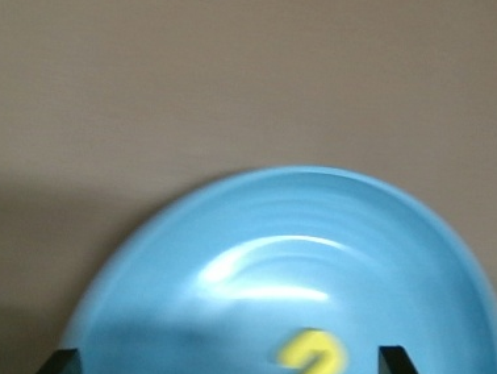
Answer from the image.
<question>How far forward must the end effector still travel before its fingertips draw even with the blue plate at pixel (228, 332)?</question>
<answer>about 56 mm</answer>
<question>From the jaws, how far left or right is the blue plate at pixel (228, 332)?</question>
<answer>5 mm left</answer>
